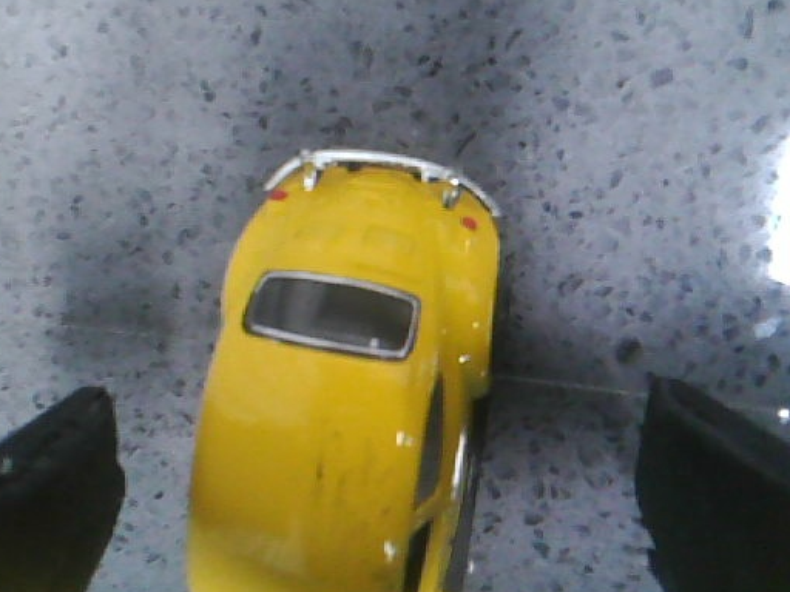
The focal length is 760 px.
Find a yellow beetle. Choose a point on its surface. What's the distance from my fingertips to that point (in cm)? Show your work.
Where the fingertips would meet: pixel (370, 475), depth ≈ 11.6 cm
Yellow beetle: pixel (341, 444), depth ≈ 9.9 cm
Ahead = object depth - fingertip depth = 9.9 - 11.6 = -1.7 cm
Right of the fingertips ≈ -0.4 cm
Down from the fingertips ≈ -0.9 cm
Total distance = sqrt(ahead^2 + right^2 + down^2) = sqrt((-1.7)^2 + (-0.4)^2 + (-0.9)^2) = 2.0 cm
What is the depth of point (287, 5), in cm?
13.8
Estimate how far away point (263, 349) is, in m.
0.103
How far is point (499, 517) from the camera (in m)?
0.137
